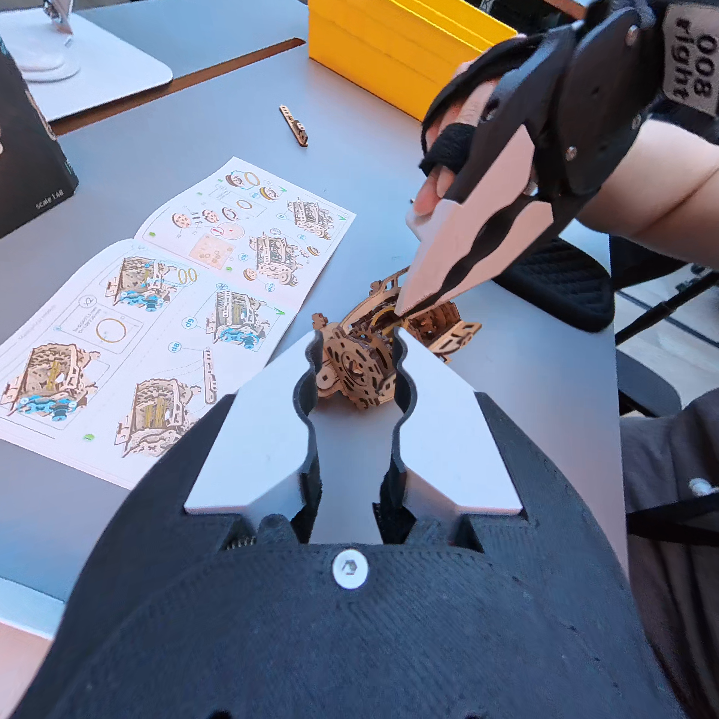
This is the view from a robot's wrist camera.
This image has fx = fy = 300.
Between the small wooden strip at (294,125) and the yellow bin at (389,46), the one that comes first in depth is the small wooden strip.
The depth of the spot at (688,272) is 212.2 cm.
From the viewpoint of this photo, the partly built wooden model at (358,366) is 17.7 cm away.
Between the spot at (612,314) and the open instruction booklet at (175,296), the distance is 43.8 cm.
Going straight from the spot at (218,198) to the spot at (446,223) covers 23.4 cm.
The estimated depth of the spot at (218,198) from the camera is 28.1 cm.
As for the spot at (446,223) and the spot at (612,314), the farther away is the spot at (612,314).
